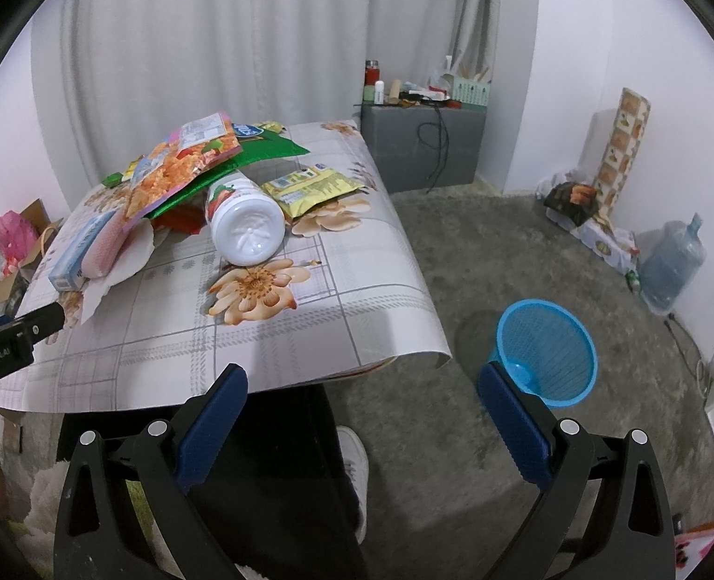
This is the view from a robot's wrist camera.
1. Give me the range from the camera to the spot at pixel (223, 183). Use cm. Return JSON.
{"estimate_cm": 22.9}
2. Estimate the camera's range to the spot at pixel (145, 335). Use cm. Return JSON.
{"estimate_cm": 19.2}
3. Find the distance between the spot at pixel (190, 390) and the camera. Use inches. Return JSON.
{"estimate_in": 6.4}
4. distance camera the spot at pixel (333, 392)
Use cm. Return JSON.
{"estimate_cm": 65.5}
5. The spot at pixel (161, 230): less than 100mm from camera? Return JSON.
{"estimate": false}
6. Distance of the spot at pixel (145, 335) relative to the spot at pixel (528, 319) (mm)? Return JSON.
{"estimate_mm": 665}
